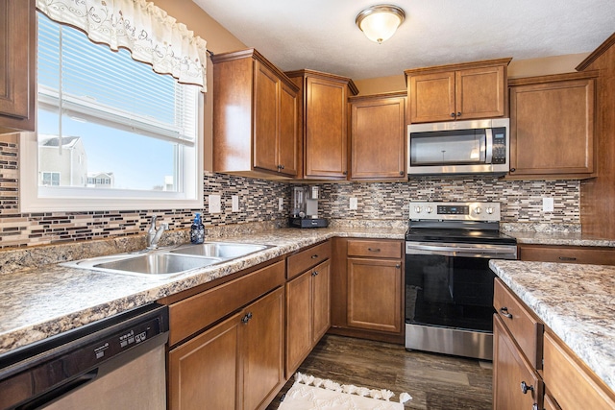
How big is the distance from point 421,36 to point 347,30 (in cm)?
58

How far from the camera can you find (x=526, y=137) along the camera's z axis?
8.49 feet

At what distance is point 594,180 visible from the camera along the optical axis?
8.28 ft

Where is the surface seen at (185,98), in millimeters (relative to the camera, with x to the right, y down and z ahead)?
(-793, -696, 2078)

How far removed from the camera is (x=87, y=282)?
3.23ft

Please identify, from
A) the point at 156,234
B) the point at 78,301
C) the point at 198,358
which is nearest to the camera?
the point at 78,301

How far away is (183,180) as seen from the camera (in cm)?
206

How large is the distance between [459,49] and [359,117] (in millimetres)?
970

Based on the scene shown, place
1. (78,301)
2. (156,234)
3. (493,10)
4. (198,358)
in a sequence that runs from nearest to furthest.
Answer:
(78,301) < (198,358) < (156,234) < (493,10)

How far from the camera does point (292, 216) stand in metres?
3.18

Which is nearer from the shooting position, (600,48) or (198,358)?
(198,358)

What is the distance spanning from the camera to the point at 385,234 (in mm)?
2613

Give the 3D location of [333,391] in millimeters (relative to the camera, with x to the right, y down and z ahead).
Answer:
(161, 1132, 1936)

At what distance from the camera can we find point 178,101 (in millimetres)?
2041

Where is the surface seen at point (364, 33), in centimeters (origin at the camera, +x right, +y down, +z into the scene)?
(40, -121, 225)

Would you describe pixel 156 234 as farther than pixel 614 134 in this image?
No

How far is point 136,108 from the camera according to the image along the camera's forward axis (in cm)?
175

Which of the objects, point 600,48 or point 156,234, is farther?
point 600,48

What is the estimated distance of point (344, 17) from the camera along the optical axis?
220 centimetres

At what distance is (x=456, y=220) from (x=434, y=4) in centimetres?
176

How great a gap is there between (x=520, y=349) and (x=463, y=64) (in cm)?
233

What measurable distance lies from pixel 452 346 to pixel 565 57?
2.64 m

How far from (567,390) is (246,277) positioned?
1.11 metres
